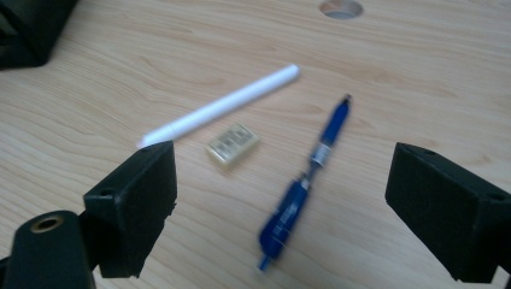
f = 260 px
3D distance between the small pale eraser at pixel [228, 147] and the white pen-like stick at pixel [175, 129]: 2 in
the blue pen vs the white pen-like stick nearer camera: the blue pen
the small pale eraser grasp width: 1 in
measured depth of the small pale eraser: 7 in
